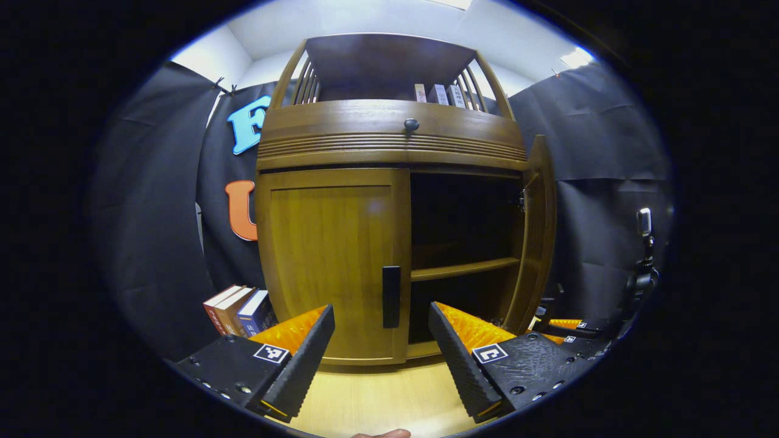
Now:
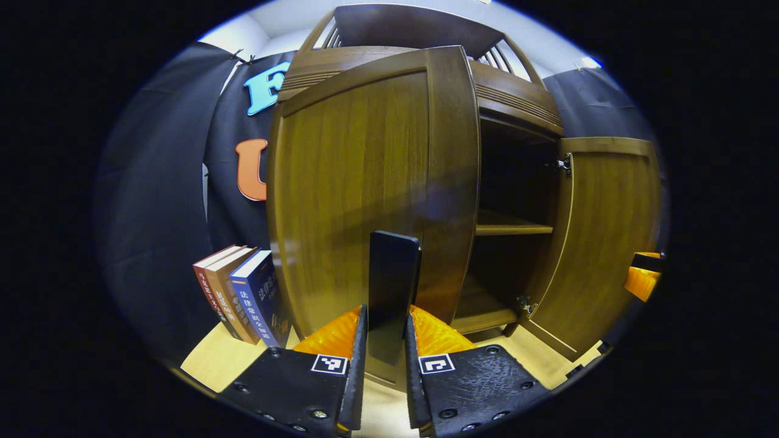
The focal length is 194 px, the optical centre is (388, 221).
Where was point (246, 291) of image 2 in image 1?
[252, 325]
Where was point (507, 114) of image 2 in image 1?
[464, 163]
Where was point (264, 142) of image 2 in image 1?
[251, 184]
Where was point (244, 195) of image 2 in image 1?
[237, 235]
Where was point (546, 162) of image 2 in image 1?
[510, 199]
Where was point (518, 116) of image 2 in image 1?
[475, 163]
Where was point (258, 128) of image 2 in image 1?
[244, 169]
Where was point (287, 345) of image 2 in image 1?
hidden
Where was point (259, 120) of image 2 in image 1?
[245, 160]
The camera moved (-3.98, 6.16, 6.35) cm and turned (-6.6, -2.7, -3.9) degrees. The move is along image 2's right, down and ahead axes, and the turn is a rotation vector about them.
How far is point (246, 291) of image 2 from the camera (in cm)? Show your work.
Match in image 1: (252, 325)
Lens distortion: too large to triangulate
Depth by eye ≈ 26.8 cm
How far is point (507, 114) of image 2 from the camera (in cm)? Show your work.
Match in image 1: (464, 163)
Lens distortion: too large to triangulate
Depth by eye ≈ 23.1 cm
